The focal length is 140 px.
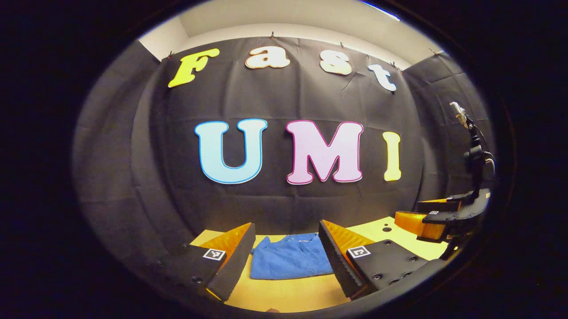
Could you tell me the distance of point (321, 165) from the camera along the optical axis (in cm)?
58.5

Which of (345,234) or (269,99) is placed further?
(269,99)

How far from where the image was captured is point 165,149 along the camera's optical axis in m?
0.567

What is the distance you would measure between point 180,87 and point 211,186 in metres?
0.640

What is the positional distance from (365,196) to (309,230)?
35.5 cm

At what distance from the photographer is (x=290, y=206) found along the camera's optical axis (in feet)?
2.022

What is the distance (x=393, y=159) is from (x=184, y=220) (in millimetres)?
1245

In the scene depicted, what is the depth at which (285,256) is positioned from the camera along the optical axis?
0.474 metres

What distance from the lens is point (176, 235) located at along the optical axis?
57.5 cm

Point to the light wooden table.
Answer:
[289, 292]

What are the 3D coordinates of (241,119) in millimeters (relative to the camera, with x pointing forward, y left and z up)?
(562, 168, 208)

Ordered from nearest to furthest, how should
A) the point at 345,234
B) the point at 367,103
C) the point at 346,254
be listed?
1. the point at 346,254
2. the point at 345,234
3. the point at 367,103

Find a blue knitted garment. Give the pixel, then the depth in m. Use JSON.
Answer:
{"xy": [291, 261], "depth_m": 0.445}

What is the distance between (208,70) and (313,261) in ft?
3.760

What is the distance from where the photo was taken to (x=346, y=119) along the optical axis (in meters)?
0.566

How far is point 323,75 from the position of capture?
0.536 metres

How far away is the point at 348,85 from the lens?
0.541m

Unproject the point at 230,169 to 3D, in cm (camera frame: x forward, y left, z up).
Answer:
(58.1, 21.9, -3.1)

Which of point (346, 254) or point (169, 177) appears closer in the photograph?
point (346, 254)
